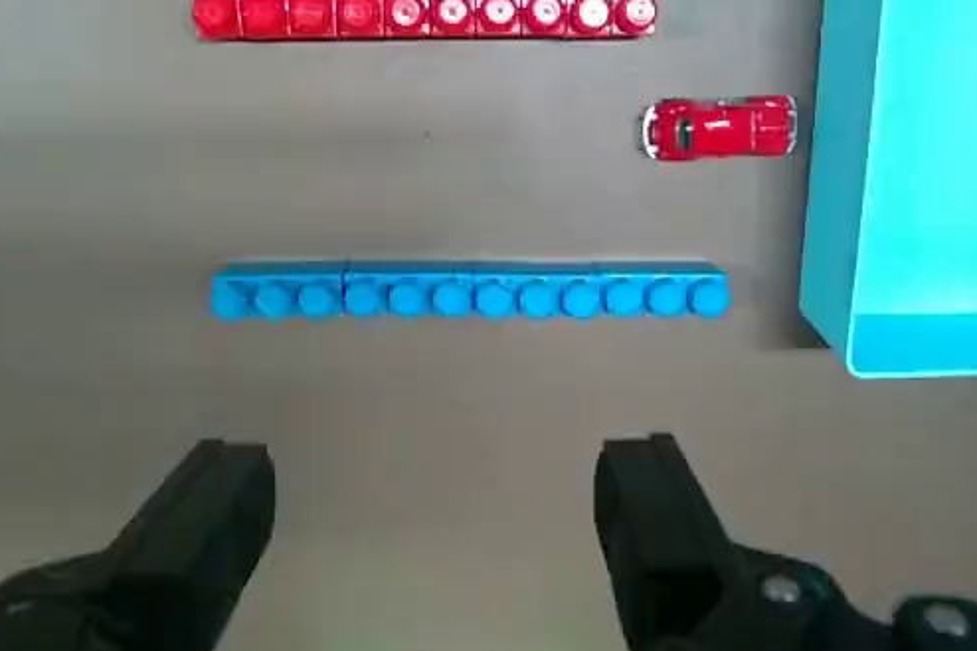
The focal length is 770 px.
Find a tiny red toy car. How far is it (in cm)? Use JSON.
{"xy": [742, 125], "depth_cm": 55.1}
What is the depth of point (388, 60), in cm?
56.3
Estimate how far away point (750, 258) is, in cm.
60.5
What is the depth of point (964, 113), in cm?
58.0
